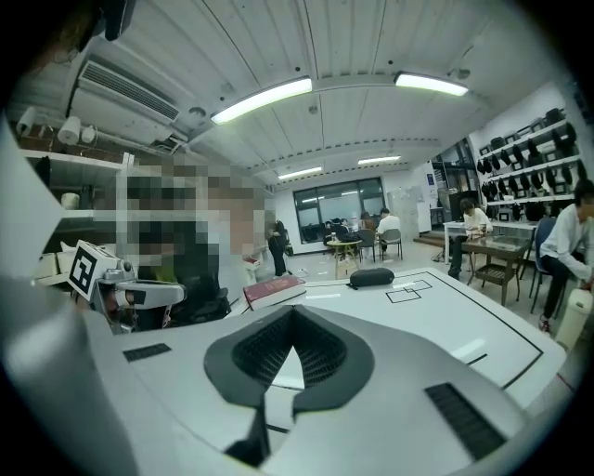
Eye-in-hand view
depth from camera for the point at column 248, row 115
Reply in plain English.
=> It's about 1.69 meters away.
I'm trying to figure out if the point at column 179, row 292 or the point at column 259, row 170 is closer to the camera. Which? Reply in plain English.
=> The point at column 179, row 292, it seems.
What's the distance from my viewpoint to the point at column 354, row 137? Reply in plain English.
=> Roughly 2.62 meters from the viewpoint.
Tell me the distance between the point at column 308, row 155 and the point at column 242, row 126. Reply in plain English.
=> The distance is about 1.77 meters.
